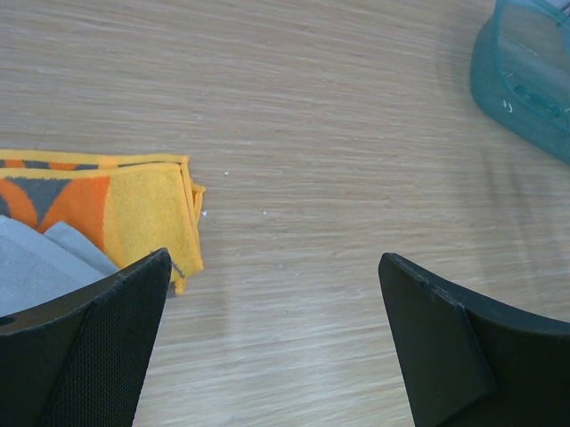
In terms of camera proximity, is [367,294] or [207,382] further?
[367,294]

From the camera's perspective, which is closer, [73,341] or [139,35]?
[73,341]

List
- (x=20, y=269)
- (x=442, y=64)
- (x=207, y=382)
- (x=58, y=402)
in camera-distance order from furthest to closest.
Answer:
(x=442, y=64), (x=207, y=382), (x=20, y=269), (x=58, y=402)

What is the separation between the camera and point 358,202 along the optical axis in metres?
0.437

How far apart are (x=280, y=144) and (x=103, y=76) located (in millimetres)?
204

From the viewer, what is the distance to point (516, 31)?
2.120ft

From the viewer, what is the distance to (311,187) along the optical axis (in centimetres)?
41.9

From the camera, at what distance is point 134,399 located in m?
0.112

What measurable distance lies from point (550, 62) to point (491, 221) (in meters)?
0.411

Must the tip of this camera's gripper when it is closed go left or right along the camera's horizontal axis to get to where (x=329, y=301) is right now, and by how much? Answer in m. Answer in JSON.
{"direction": "right", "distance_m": 0.051}

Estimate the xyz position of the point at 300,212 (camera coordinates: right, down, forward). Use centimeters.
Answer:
(1.7, -0.4, 40.6)

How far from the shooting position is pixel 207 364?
1.076 ft

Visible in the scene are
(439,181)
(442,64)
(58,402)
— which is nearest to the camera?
(58,402)

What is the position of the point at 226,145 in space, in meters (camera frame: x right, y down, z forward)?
(-0.067, -0.079, 0.396)

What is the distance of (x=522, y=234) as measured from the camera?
0.526 metres

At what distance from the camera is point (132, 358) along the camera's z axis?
109mm

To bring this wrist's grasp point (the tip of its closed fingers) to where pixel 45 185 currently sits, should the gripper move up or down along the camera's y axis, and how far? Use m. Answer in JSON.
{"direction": "up", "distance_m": 0.044}

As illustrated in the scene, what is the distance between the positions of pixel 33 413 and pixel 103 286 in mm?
38

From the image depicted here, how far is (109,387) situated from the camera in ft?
0.310

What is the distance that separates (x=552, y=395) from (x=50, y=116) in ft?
1.356

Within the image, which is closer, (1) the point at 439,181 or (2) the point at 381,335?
(2) the point at 381,335

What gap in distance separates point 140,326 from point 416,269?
9.4 centimetres

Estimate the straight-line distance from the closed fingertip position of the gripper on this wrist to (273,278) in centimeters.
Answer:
22.9

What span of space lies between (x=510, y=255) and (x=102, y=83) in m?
0.575

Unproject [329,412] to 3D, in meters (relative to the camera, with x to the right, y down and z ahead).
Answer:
(0.044, 0.202, 0.355)

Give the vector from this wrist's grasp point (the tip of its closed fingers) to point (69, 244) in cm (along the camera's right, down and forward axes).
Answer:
(-17.1, 0.5, 12.9)

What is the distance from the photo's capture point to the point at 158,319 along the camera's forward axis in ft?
0.439
